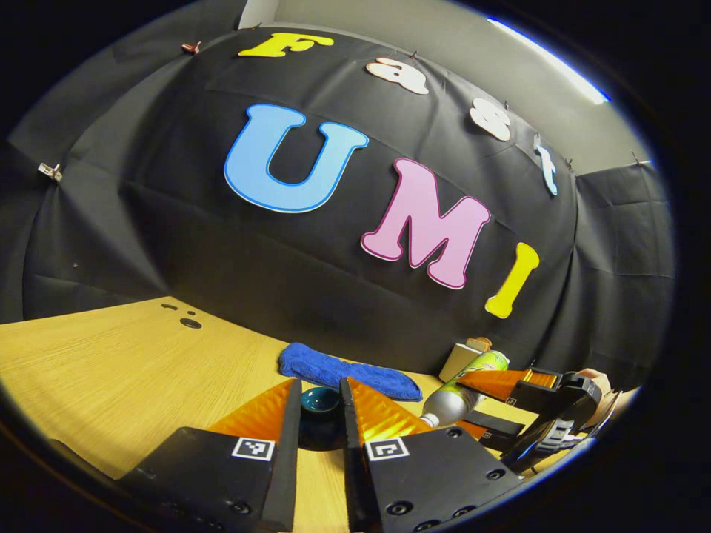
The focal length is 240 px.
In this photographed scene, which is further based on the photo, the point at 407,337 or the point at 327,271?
the point at 407,337

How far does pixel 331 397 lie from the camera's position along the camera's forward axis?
11.8 centimetres

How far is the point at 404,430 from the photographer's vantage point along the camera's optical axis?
3.01 inches

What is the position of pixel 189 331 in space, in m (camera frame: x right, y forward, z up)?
(-0.347, 0.396, -0.157)

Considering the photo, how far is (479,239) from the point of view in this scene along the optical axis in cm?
65.9

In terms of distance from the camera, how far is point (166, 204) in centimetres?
44.3

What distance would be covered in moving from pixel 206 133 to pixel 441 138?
697mm

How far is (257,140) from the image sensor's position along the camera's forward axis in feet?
1.58

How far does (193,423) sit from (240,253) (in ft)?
1.48

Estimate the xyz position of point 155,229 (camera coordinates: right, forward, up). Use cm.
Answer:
(-51.1, 44.7, 11.9)

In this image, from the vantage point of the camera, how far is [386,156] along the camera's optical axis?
1.936ft

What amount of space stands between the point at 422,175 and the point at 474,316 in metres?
0.51

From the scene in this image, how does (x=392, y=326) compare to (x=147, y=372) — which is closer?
(x=147, y=372)

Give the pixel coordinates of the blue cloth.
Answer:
(351, 374)

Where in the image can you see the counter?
[129, 370]

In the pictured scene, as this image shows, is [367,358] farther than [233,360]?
Yes

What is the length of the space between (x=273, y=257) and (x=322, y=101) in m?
0.54

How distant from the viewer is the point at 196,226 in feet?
1.59

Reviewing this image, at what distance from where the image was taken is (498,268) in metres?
0.68
